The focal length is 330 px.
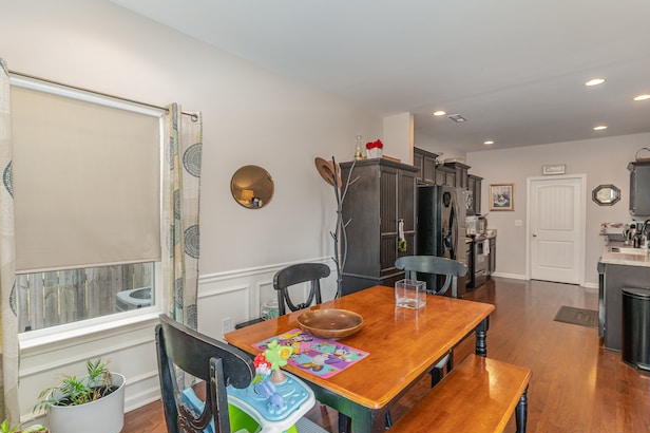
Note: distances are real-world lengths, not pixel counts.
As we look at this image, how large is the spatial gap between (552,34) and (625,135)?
4.67 m

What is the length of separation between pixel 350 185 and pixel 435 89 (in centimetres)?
132

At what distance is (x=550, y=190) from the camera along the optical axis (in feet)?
21.0

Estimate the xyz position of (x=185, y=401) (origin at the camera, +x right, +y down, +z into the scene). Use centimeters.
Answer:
(-49, 64, 116)

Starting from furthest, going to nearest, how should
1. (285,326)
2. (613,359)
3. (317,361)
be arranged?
(613,359) > (285,326) > (317,361)

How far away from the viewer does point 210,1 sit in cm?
208

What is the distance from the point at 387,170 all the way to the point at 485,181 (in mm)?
4377

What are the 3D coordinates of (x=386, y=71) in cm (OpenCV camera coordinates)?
(56, -133, 307)

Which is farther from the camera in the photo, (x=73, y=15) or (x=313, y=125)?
(x=313, y=125)

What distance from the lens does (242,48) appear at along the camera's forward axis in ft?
8.74

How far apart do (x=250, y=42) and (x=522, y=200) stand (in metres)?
6.15

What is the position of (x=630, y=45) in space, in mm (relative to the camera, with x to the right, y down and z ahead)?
(2361, -1318, 2620)

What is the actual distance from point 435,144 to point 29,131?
18.5 feet

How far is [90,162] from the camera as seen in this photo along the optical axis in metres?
2.02

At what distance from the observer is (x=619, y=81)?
332cm

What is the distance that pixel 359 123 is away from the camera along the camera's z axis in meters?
4.16

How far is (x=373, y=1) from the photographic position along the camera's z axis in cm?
205

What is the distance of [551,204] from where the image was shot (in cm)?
639

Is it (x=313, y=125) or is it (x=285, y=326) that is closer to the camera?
(x=285, y=326)

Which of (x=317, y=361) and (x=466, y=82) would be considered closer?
(x=317, y=361)

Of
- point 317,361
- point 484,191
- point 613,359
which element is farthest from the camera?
point 484,191

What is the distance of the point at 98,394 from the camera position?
1.89 m

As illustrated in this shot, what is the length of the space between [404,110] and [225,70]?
235 centimetres
